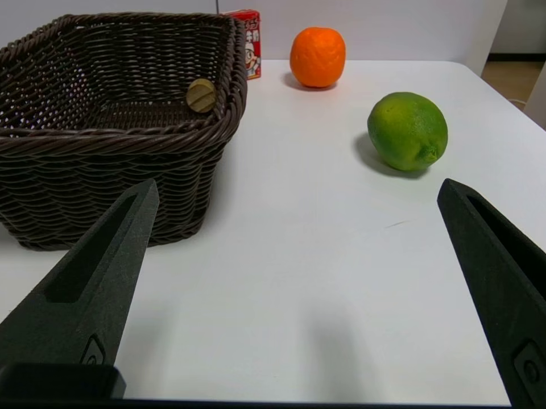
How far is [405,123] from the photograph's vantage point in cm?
33.0

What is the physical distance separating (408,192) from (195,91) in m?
0.260

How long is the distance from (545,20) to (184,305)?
10.079 feet

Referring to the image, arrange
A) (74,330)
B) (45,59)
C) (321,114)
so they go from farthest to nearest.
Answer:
(321,114)
(45,59)
(74,330)

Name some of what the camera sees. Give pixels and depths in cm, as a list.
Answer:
- basket [69, 142]: 20.4 cm

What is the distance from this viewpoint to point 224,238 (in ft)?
0.972

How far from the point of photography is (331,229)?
305 millimetres

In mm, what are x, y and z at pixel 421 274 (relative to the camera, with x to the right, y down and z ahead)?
(107, 50, 268)

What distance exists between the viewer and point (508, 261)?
94 mm

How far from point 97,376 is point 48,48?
0.414m

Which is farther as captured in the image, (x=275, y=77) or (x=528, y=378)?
(x=275, y=77)

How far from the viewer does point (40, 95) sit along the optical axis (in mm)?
349

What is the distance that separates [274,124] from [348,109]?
10.7cm

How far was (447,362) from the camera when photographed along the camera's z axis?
21.7cm

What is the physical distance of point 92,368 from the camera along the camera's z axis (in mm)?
65

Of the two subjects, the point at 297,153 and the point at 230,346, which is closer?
the point at 230,346

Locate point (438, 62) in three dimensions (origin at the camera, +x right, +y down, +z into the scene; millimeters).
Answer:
(289, -248, 652)

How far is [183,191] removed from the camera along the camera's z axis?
0.821 feet
